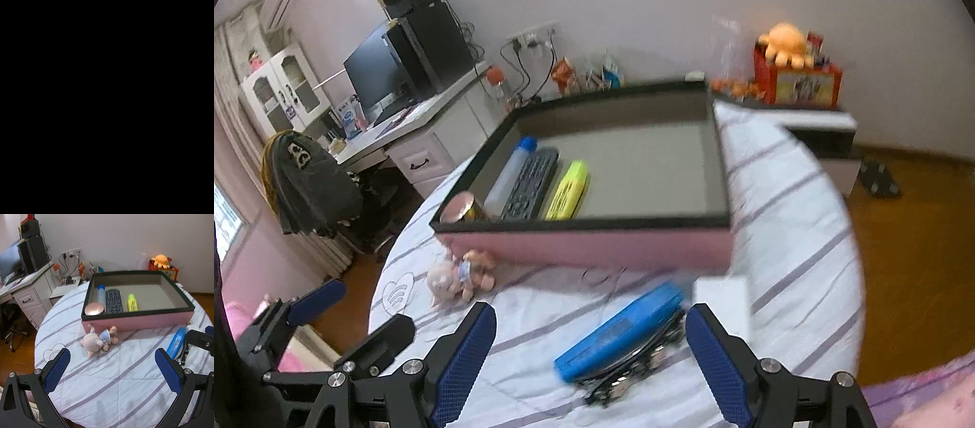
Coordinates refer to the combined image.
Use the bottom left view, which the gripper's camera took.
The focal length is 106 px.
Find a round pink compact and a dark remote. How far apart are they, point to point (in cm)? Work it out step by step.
Round pink compact: at (94, 308), depth ~ 23.1 cm
Dark remote: at (114, 300), depth ~ 29.9 cm
Gap in the image plane ~ 5.3 cm
Depth gap = 29.9 - 23.1 = 6.8 cm
Total distance = sqrt(gap in the image plane**2 + depth gap**2) = sqrt(5.3**2 + 6.8**2) = 8.6 cm
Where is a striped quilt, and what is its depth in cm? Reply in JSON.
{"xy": [114, 377], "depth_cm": 17.2}
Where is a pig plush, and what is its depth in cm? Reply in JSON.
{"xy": [97, 341], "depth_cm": 19.7}
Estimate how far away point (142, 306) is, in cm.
30.0
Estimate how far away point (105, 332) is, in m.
0.219
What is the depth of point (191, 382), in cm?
4.9
